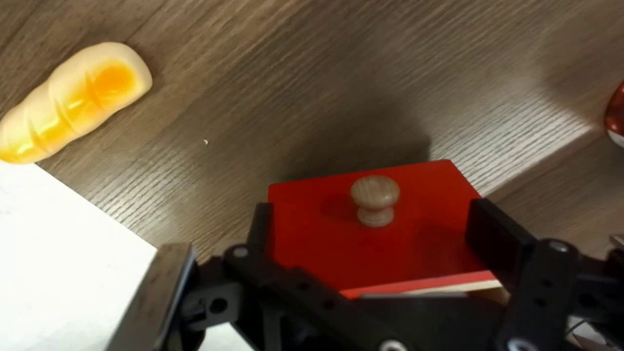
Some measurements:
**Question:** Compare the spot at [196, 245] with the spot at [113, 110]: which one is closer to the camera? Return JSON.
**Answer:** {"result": "spot at [113, 110]"}

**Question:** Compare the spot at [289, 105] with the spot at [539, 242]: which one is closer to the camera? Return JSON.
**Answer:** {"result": "spot at [539, 242]"}

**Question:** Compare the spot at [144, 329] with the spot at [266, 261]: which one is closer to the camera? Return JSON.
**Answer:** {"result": "spot at [144, 329]"}

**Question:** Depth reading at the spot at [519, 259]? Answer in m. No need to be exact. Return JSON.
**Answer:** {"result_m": 0.12}

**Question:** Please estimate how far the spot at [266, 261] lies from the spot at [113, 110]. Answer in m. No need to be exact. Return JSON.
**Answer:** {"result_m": 0.15}

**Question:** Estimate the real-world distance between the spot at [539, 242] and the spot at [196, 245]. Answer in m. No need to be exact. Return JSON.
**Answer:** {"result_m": 0.23}

